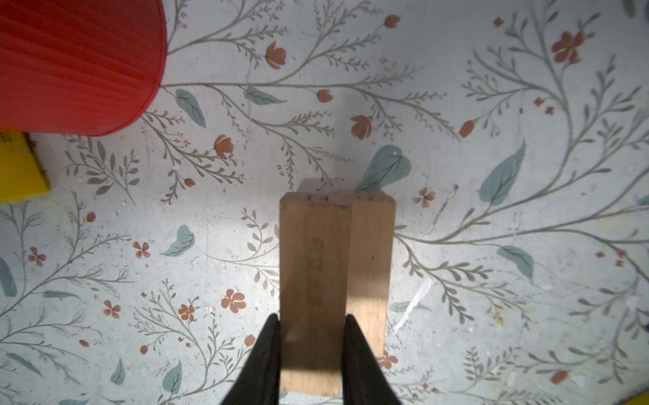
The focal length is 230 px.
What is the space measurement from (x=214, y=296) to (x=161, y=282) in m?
0.04

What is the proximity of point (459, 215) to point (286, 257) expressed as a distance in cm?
10.0

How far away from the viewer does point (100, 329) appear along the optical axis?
0.17 metres

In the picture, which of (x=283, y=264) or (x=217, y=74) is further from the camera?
(x=217, y=74)

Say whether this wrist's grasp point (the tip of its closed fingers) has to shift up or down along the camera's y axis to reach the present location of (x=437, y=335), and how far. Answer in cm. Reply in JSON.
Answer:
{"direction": "down", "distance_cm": 2.9}

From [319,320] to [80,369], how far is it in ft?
0.74

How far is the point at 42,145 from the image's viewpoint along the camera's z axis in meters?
0.14

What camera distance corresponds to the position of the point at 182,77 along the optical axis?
0.12 metres

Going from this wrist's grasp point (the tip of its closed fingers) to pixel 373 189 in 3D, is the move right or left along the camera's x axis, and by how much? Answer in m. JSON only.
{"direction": "right", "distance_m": 0.035}

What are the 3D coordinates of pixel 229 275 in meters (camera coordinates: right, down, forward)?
(-0.054, 0.047, 0.148)

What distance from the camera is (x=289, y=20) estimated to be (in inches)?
4.49

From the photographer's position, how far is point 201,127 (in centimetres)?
13.0

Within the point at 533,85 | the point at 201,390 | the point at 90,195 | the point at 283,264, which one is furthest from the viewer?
the point at 201,390

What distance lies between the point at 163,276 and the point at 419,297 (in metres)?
0.17

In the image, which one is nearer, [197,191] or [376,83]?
[376,83]

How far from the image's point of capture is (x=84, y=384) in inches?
7.20

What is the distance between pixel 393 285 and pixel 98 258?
0.646 ft

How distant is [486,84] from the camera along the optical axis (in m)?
0.11

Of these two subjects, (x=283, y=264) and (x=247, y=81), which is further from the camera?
(x=247, y=81)

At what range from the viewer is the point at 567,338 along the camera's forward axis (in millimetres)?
132

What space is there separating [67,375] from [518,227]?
336 millimetres

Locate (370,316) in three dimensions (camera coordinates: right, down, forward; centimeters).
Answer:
(2.8, 5.4, 11.0)

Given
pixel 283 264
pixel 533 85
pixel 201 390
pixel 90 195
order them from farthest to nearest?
pixel 201 390 → pixel 90 195 → pixel 533 85 → pixel 283 264

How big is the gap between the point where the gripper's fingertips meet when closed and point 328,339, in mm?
13

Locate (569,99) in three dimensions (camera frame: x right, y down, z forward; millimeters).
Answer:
(122, -44, 108)

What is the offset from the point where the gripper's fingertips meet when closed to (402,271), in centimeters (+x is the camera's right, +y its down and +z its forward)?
(5.4, -1.0, 4.0)

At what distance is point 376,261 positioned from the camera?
0.10 metres
